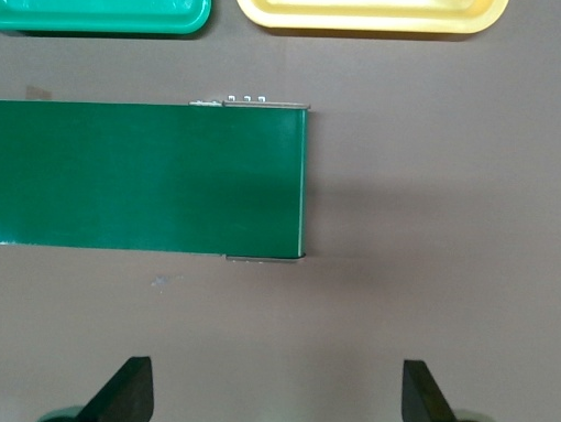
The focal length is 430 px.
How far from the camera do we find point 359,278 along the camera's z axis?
1.675ft

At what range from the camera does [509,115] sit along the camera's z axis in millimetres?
442

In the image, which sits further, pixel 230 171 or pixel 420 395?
pixel 230 171

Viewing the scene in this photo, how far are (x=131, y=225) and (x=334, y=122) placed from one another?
241mm

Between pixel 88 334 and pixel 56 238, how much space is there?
0.582 feet

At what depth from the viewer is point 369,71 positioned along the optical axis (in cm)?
44.8

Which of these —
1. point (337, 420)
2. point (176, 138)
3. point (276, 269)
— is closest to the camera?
point (176, 138)

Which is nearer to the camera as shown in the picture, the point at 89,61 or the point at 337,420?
the point at 89,61

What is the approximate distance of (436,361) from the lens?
1.735 ft

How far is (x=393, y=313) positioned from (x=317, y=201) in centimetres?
17.1

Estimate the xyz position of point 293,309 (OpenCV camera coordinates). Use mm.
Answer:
(16, 122, 531)

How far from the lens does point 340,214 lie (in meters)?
0.492

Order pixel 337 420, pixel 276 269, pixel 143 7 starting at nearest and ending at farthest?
pixel 143 7
pixel 276 269
pixel 337 420

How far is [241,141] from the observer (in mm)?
414

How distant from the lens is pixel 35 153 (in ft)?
1.443

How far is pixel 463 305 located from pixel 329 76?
31.5 centimetres

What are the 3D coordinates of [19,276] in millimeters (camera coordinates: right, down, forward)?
(-332, 83, 562)

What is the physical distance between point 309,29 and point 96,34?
231 mm

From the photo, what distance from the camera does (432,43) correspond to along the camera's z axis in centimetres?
43.3

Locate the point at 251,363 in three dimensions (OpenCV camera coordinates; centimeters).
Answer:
(-3.8, 19.9, 55.9)

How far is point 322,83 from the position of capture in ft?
1.500

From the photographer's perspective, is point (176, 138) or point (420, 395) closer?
point (420, 395)

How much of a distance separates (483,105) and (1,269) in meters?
0.614
